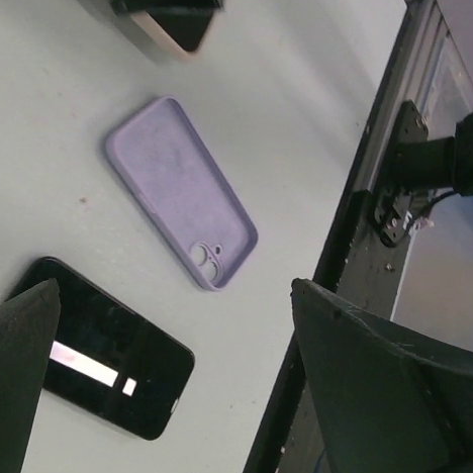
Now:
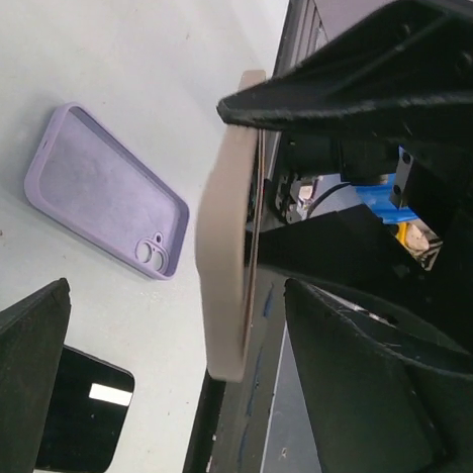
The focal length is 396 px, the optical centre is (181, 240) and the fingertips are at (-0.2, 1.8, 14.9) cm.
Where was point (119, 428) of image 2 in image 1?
[175, 401]
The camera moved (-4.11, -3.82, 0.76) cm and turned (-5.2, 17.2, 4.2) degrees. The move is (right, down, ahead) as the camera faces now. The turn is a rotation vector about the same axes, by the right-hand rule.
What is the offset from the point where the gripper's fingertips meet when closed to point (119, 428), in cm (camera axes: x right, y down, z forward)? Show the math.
Same point in image 1: (175, 401)
Lens distortion: small
Without the rotation = (175, 401) rotated by (5.2, -17.2, -4.2) degrees = (65, 371)
Parallax in y = 371 - 428 = -57 px
Pixels from centre = 371 - 240 = 131 px
Depth = (focal length * move down - pixels from centre * move ahead) / parallax = (396 * (-3.82) - 131 * 0.76) / (-57) = (-1512.72 - 99.56) / (-57) = -1612.28 / (-57) = 28.3 cm
Right of the camera = (x - centre x) * depth / focal length = (119 - 181) * 28.3 / 396 = -4.4 cm
Down from the camera = (y - centre y) * depth / focal length = (428 - 240) * 28.3 / 396 = 13.4 cm
Offset = (right, down, depth) - fingertips = (-4.4, 13.4, 28.3) - (-0.2, 1.8, 14.9) = (-4.2, 11.6, 13.4) cm
Between the fingers? no
